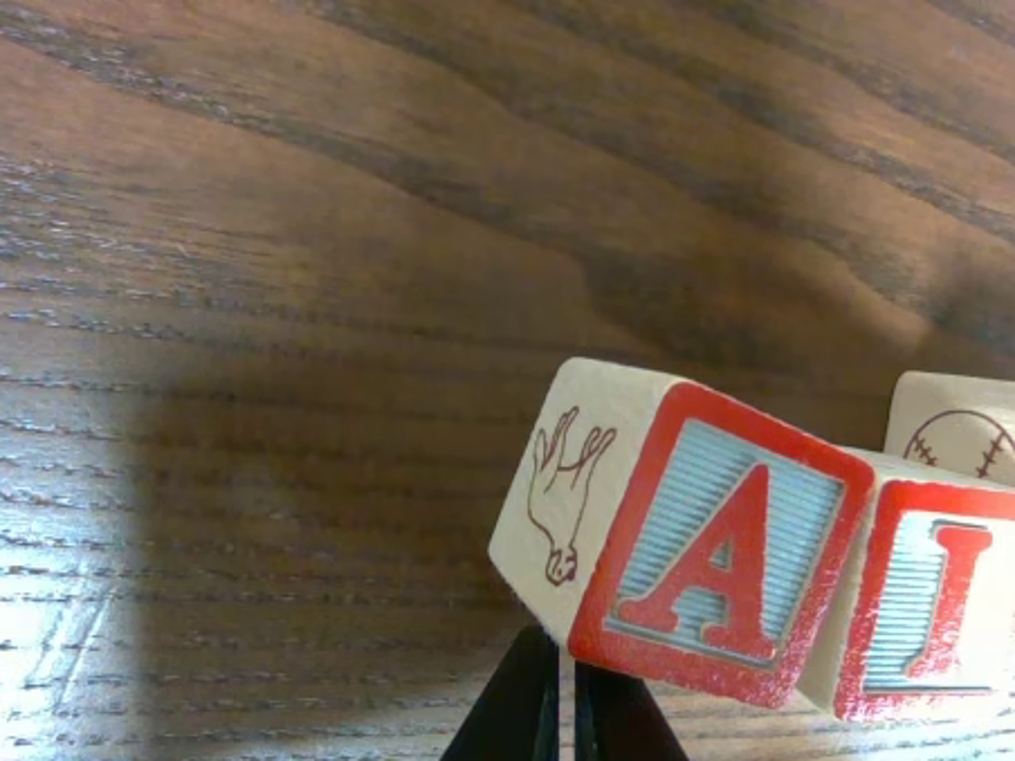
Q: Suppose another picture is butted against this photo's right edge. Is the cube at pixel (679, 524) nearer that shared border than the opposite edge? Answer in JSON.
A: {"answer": "yes"}
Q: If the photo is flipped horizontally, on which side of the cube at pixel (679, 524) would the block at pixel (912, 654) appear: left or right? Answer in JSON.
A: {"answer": "left"}
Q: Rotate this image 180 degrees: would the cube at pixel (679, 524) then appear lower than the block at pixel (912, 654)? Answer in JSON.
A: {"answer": "yes"}
